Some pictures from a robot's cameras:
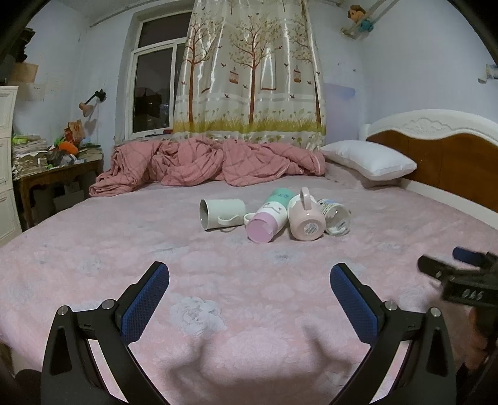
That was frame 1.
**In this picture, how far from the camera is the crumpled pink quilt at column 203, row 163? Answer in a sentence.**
It's roughly 43.3 inches from the lens.

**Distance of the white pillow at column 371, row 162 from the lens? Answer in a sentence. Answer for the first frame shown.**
It's about 33.6 inches away.

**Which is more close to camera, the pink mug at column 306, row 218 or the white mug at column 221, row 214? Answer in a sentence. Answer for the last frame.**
The pink mug is in front.

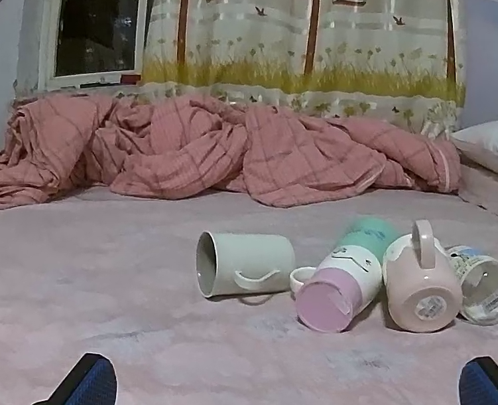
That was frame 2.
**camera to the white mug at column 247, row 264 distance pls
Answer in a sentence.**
I'd say 19.1 inches.

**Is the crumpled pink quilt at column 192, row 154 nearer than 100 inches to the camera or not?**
yes

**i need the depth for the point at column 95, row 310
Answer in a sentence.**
That's 17.4 inches.

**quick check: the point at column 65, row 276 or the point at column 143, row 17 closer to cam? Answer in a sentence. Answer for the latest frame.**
I'd say the point at column 65, row 276.

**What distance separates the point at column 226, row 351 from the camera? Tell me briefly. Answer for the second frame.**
Looks like 14.5 inches.

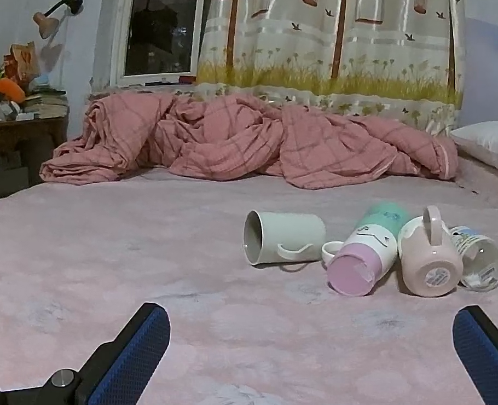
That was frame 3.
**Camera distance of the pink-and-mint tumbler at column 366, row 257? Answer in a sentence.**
The depth is 15.9 inches.

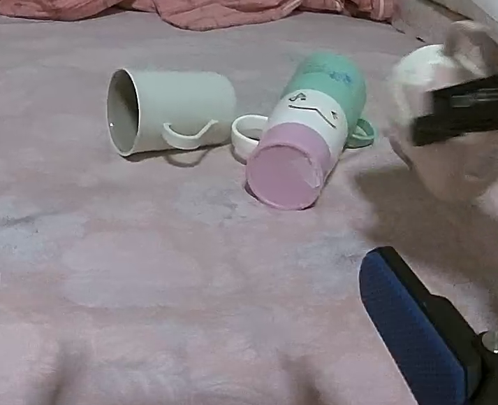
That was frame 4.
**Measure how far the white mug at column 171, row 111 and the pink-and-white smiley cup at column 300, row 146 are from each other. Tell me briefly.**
Roughly 4.8 inches in a straight line.

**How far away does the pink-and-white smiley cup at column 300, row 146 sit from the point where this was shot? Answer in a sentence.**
The depth is 13.2 inches.

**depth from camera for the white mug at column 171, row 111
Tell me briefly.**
About 14.6 inches from the camera.

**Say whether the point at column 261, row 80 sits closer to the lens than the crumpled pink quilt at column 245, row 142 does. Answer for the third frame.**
no

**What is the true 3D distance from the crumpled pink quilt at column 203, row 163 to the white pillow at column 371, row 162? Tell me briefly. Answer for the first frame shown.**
Roughly 37.8 inches in a straight line.

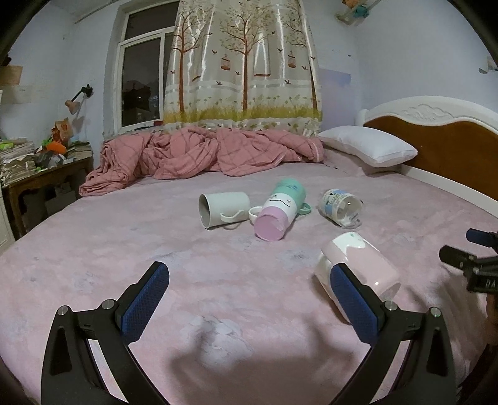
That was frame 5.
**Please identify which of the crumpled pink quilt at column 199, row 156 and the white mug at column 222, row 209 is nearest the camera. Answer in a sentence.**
The white mug is closest.

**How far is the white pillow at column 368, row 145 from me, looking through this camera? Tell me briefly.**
33.1 inches.

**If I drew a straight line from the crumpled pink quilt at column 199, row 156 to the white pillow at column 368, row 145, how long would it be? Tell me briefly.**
About 36.7 inches.

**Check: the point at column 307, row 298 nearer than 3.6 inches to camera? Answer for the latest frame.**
no

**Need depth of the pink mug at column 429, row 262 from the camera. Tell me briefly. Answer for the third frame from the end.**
14.8 inches from the camera.

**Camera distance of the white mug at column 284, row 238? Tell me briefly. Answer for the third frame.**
Depth: 19.1 inches.

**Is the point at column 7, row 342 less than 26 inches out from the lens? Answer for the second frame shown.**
yes

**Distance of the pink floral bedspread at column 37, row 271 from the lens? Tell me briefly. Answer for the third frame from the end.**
Roughly 17.1 inches.

